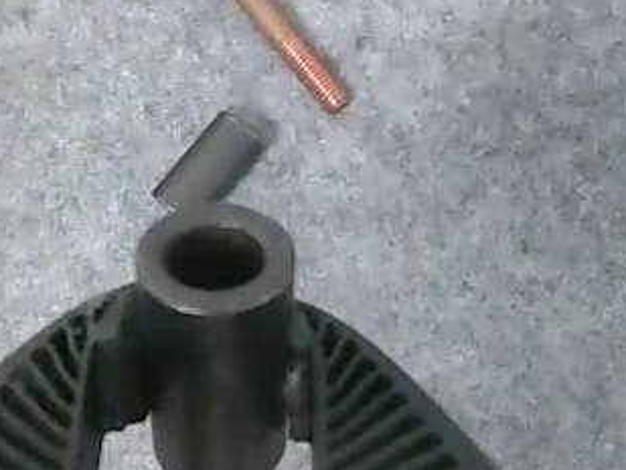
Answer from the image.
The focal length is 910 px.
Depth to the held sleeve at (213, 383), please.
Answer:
119 mm
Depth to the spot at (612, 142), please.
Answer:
280 mm
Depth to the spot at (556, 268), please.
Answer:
275 mm
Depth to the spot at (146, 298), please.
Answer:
115 mm
